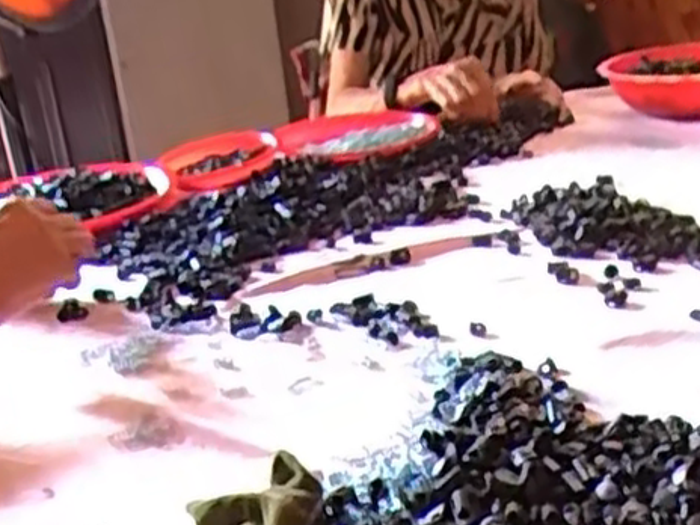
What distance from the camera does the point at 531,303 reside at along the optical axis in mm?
785

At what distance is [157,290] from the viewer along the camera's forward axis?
88.2cm

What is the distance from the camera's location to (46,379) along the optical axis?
0.752m

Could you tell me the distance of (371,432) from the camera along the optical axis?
61.6 cm

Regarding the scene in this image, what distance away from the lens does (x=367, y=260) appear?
2.935 feet

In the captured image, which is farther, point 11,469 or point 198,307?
point 198,307

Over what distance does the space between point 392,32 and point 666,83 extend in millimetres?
458

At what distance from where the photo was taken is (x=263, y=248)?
37.33 inches

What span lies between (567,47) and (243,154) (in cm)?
182.0

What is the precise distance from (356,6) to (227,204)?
1.880 ft

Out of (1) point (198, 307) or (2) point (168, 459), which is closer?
(2) point (168, 459)

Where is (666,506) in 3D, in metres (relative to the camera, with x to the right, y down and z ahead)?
(0.152, 0.118, 0.467)

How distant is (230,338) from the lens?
0.782 meters

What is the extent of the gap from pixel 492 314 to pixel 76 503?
347 millimetres

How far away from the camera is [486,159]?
1174 mm

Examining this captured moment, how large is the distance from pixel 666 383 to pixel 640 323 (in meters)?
0.099

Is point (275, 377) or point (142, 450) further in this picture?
point (275, 377)

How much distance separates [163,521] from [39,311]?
14.56 inches

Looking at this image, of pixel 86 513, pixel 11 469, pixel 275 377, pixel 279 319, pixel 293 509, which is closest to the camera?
pixel 293 509

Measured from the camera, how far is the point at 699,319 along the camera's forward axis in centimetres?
71.7

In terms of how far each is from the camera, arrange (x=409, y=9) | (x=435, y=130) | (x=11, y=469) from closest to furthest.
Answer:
(x=11, y=469) < (x=435, y=130) < (x=409, y=9)

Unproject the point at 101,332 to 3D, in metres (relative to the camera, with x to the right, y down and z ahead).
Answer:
(-0.202, 0.057, 0.809)

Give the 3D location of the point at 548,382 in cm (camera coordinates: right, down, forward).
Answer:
(13.2, 8.0, 64.5)
